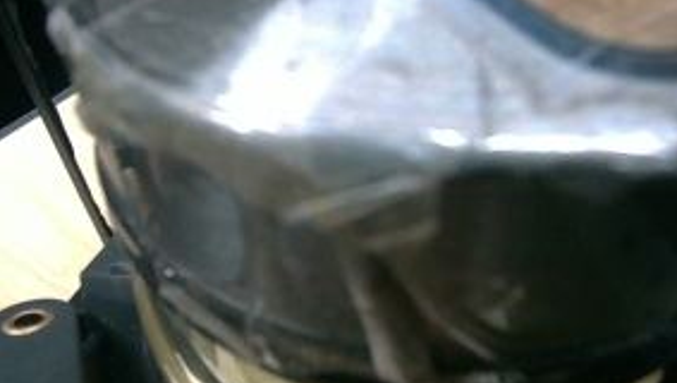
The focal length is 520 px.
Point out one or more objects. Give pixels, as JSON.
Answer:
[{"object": "jar", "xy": [403, 137]}]

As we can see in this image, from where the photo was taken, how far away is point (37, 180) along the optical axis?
0.414 metres

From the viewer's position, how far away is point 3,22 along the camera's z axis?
232mm

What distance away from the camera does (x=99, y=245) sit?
0.367 metres

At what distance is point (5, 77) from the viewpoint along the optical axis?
1073 millimetres

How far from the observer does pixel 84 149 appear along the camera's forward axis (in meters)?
0.441

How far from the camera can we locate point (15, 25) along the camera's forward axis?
234 millimetres

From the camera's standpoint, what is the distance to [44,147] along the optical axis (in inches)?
17.49
